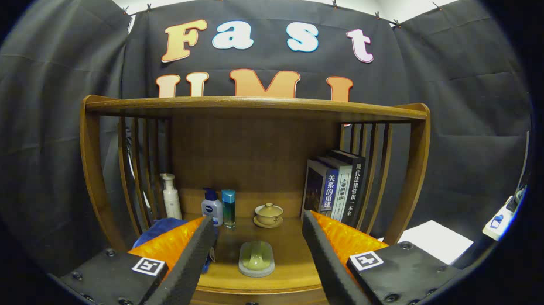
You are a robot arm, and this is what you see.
Which sits in front relative to the camera, the shelf at (257, 106) or the blue bottle at (211, 207)? Format: JSON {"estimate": "shelf"}
I want the depth gap: how far behind the blue cloth at (157, 229) is the lidded tea bowl at (269, 214)? Give it in centimetres. Format: JSON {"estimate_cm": 14.8}
What depth does the camera see point (172, 56) at? Give it in centimetres. Format: JSON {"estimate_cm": 79.4}
Range to point (345, 11)? Give it in centimetres. Format: JSON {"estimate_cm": 86.5}
Say the depth of point (339, 200). Give it in centimetres. Format: JSON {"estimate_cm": 41.2}
Give me the depth of the white pump bottle at (170, 196). Give it in centimetres. Format: JSON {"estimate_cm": 45.6}
What's the camera's distance to point (337, 57)? Give it in centimetres. Format: JSON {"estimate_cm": 91.0}
Check which of point (164, 104) and point (257, 86) is farther from the camera. Format: JSON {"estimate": "point (257, 86)"}
